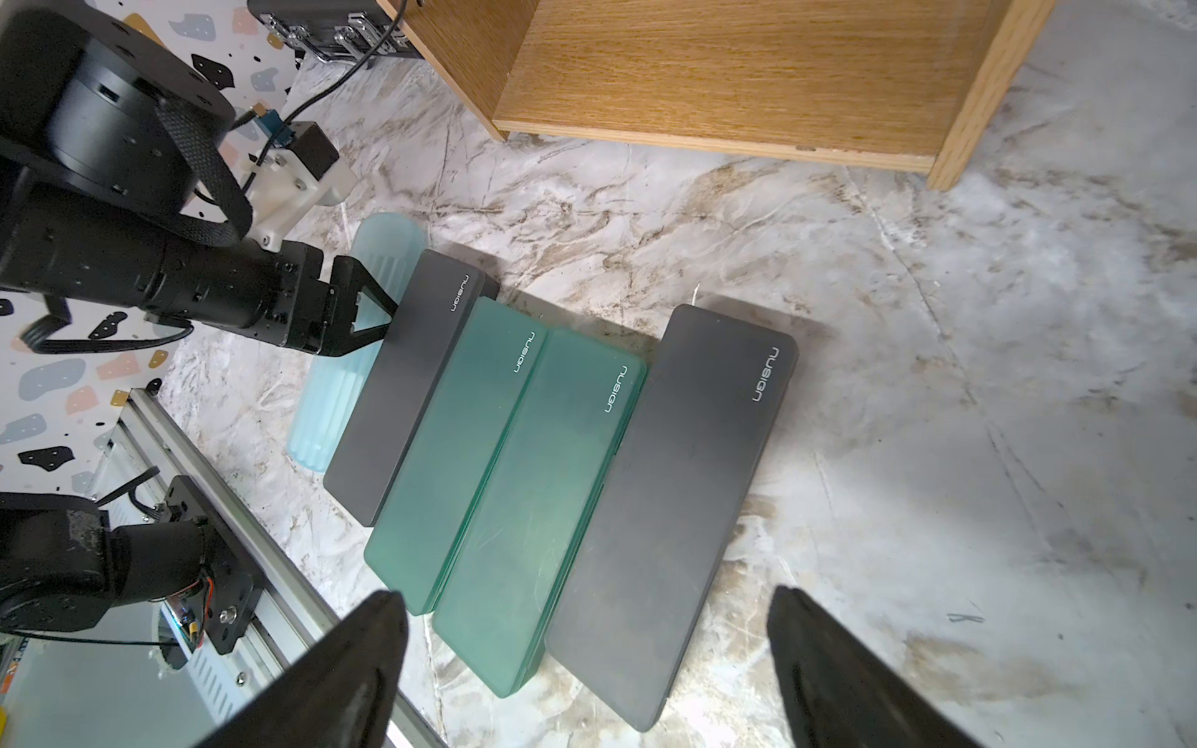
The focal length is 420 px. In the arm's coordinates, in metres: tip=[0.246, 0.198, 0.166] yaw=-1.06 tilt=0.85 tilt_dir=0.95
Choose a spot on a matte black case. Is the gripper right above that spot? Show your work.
Matte black case: at (683, 465)
Where the gripper would land: (705, 554)
Offset right in the picture ≈ -0.008 m
Offset up in the picture ≈ 0.039 m
Picture right, in the arm's axes = (cos(yaw), sin(yaw)) = (cos(-1.06), sin(-1.06)) = (0.489, -0.872)
Picture up, in the arm's axes = (-sin(yaw), cos(yaw)) = (0.872, 0.489)
Move = offset right × picture right + offset up × picture up = -0.008 × (0.489, -0.872) + 0.039 × (0.872, 0.489) = (0.030, 0.026) m
Goal = tip + move = (0.246, 0.198) + (0.030, 0.026) = (0.276, 0.224) m
Distance to move = √(0.030² + 0.026²) = 0.040 m
Lined up (within 0.02 m)? 0.040 ≥ 0.02, so no
